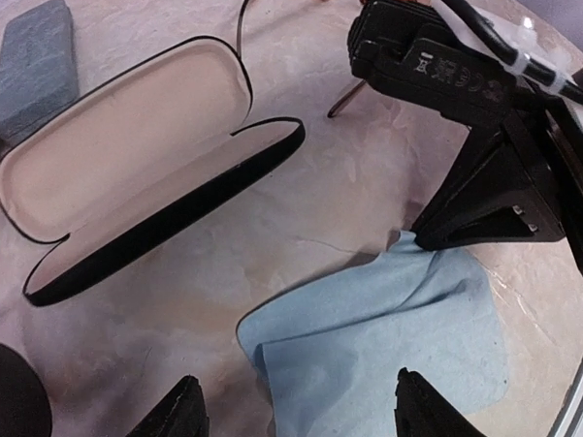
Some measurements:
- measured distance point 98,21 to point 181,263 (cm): 26.3
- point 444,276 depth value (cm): 17.8
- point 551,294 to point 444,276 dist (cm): 8.7
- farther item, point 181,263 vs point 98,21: point 98,21
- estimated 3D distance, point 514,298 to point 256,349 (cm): 15.4
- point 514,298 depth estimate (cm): 17.4
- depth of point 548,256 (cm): 18.7
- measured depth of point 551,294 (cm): 17.6
